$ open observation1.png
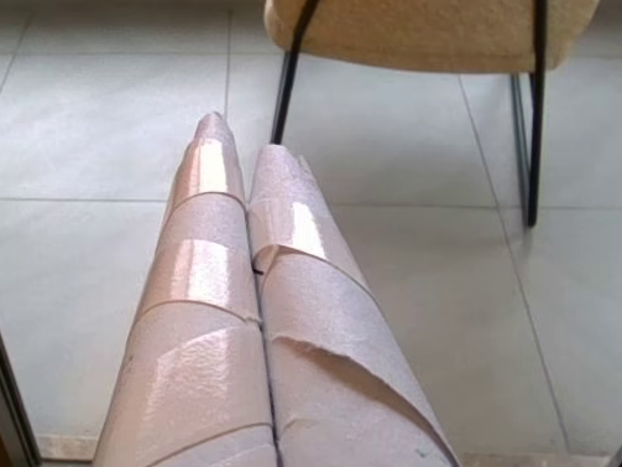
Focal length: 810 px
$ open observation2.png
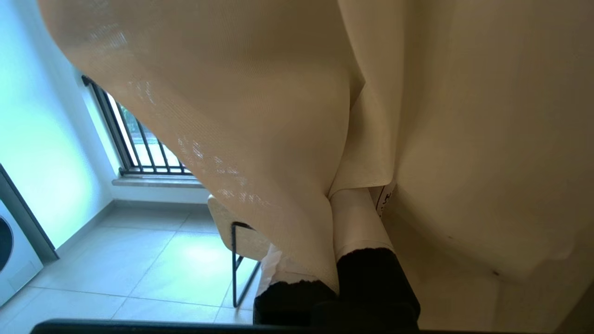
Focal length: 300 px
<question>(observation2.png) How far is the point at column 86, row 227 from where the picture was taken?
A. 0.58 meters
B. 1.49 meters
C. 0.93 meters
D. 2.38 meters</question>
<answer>D. 2.38 meters</answer>
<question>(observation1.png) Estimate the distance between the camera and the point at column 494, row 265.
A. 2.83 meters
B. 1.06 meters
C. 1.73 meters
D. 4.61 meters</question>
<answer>C. 1.73 meters</answer>
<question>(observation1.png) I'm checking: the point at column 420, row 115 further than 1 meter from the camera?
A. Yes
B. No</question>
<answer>A. Yes</answer>
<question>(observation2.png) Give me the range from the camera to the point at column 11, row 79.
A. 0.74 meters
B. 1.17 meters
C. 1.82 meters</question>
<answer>C. 1.82 meters</answer>
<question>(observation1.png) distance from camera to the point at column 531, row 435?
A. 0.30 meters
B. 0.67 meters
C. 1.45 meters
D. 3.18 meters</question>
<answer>C. 1.45 meters</answer>
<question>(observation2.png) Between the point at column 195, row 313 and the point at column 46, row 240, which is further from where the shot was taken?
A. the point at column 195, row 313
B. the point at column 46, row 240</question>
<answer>B. the point at column 46, row 240</answer>
